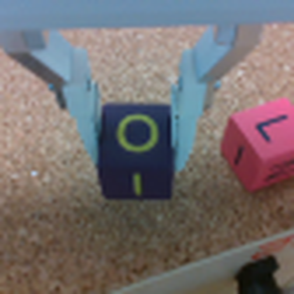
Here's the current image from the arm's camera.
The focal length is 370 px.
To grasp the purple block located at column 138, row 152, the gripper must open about 33 mm.
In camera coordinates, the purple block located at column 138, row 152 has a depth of 175 mm.
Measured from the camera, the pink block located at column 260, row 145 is 191 mm away.
